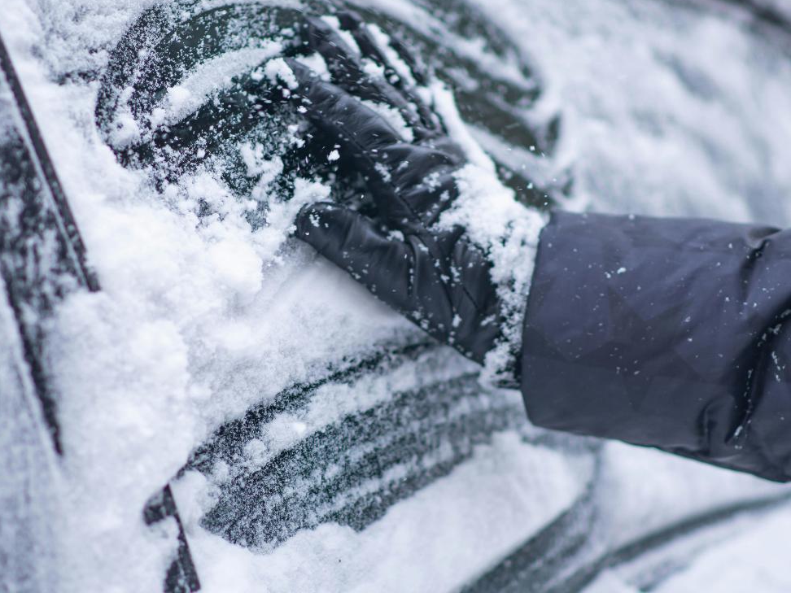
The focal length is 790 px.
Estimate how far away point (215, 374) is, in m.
0.368
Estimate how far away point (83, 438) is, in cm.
33.0
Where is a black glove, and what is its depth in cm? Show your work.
Location: (399, 197)
Edge pixels: (314, 21), (469, 358)
Span in pixels = √((469 − 314)² + (358 − 21)²) = 371 px
True span ≈ 19.0 cm
Distance = focal length × true span ÷ span in pixels = 790 × 19.0 ÷ 371 = 40.5 cm
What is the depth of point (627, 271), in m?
0.395
